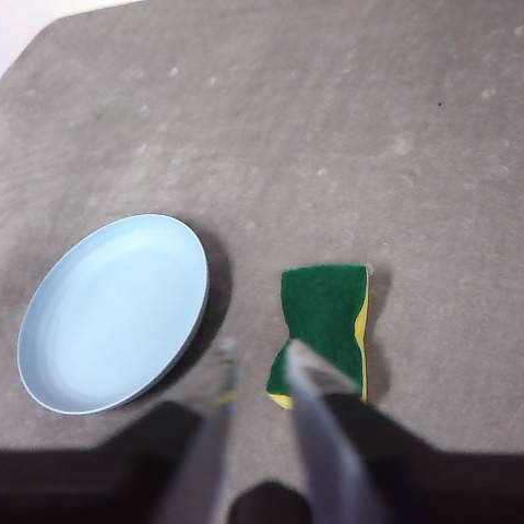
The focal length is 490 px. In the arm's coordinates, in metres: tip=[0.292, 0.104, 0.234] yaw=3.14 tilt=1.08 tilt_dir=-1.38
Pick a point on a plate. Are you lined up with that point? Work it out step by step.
Plate: at (112, 317)
Where the gripper would land if it went straight down: (383, 521)
Gap right in the picture ≈ -0.226 m
Gap up in the picture ≈ 0.187 m
Picture right, in the arm's axes = (cos(yaw), sin(yaw)) = (cos(3.14), sin(3.14)) = (-1.000, 0.002)
Picture up, in the arm's axes = (-sin(yaw), cos(yaw)) = (-0.002, -1.000)
Move = gap right × picture right + gap up × picture up = -0.226 × (-1.000, 0.002) + 0.187 × (-0.002, -1.000) = (0.226, -0.187) m
Goal = tip + move = (0.292, 0.104) + (0.226, -0.187) = (0.518, -0.083) m
Length of the move = √(0.226² + (-0.187)²) = 0.293 m
Lined up (within 0.02 m)? 0.293 ≥ 0.02, so no
